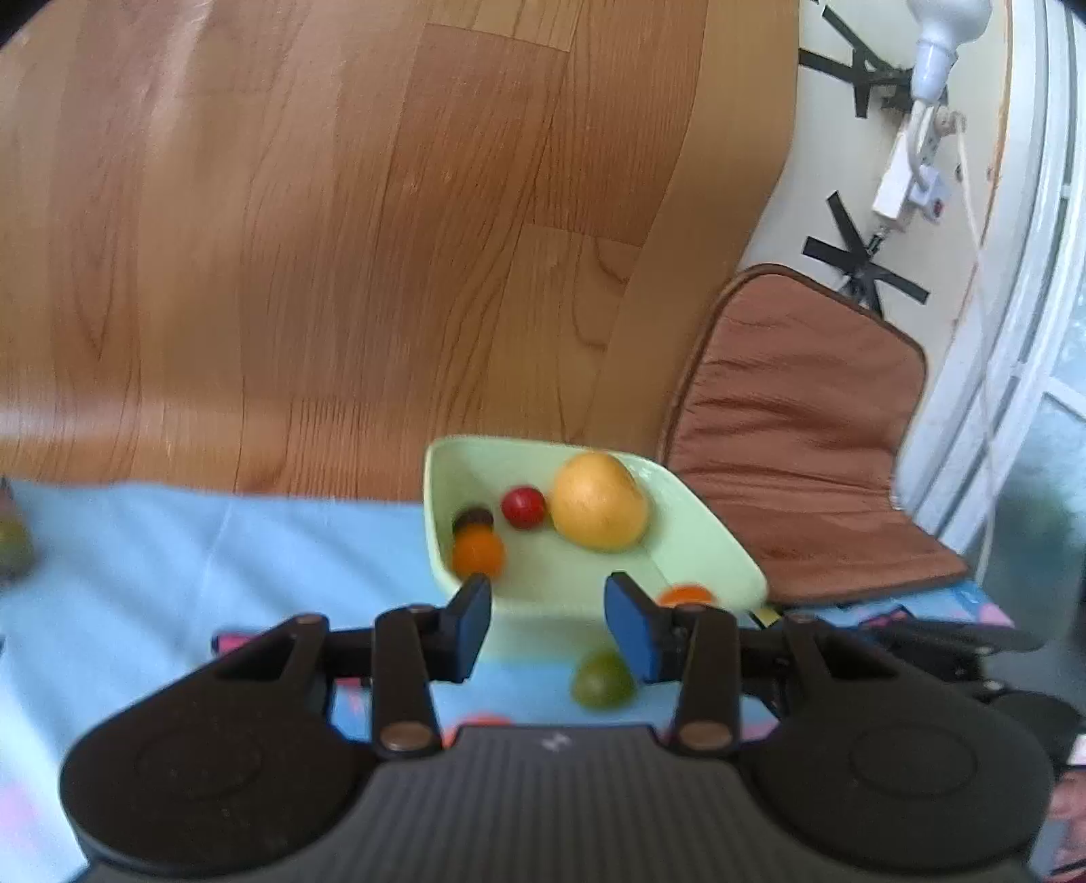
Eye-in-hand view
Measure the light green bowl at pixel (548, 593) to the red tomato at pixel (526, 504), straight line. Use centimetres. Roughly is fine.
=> roughly 6 centimetres
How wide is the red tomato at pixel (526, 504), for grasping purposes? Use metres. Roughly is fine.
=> roughly 0.03 metres
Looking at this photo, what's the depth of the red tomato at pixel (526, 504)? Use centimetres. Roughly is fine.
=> roughly 32 centimetres
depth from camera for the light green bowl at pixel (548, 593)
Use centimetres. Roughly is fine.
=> roughly 29 centimetres
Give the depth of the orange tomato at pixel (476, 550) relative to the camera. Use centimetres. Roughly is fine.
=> roughly 26 centimetres
